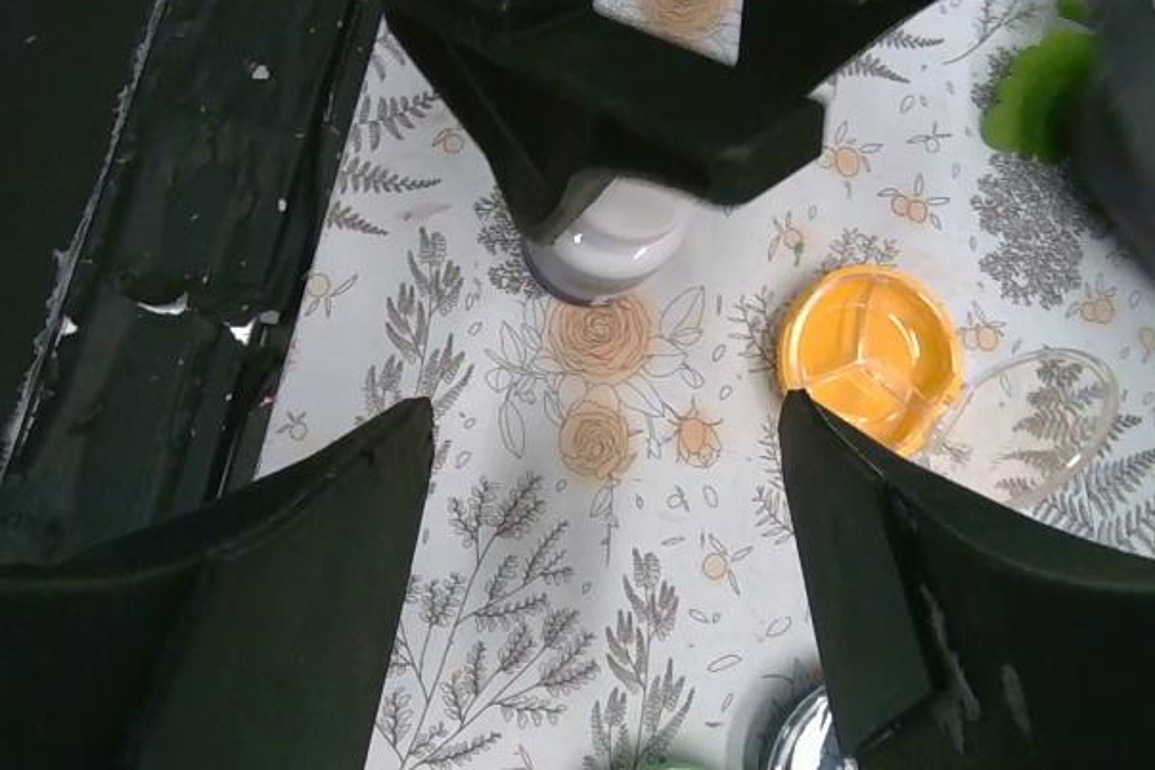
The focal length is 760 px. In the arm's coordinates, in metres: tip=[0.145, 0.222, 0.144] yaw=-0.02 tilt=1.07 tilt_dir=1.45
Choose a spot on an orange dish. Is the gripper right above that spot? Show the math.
Orange dish: pixel (870, 347)
Where the gripper would land: (543, 436)
Error right in the image ≈ 0.128 m
Error up in the image ≈ 0.037 m
Image right, in the arm's axes = (cos(yaw), sin(yaw)) = (cos(-0.02), sin(-0.02)) = (1.000, -0.020)
Image up, in the arm's axes = (-sin(yaw), cos(yaw)) = (0.020, 1.000)
Move = error right · image right + error up · image up = 0.128 · (1.000, -0.020) + 0.037 · (0.020, 1.000) = (0.129, 0.034) m
Goal = tip + move = (0.145, 0.222) + (0.129, 0.034) = (0.274, 0.256) m
Distance to move = √(0.129² + 0.034²) = 0.133 m
Lined up (within 0.02 m)? 0.133 ≥ 0.02, so no
